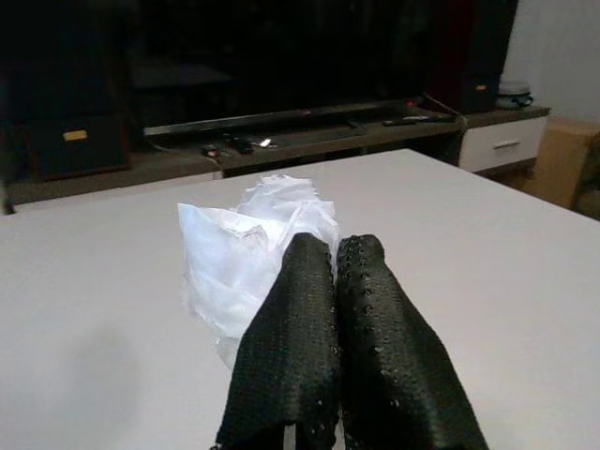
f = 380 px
<question>What's the z-distance of the spot at 235,173 from the camera (centimeters)? Answer in JSON.</question>
<answer>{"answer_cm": 106.2}</answer>
<question>How far from the camera would you say the spot at 124,37 is (centimeters)? Answer in JSON.</question>
<answer>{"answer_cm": 93.7}</answer>
<question>What's the range from the camera to the spot at 113,22 (centimeters)? Answer in JSON.</question>
<answer>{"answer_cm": 91.6}</answer>
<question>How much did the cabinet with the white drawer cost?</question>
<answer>The photo can't tell me what it cost.</answer>
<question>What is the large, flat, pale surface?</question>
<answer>A table top</answer>
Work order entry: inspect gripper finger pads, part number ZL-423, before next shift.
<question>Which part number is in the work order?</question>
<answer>The part number is ZL-423.</answer>
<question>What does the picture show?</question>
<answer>Black gripper fingers are in front of a crumpled white item on a pale table, with a dark screen and speakers on a low cabinet behind.</answer>
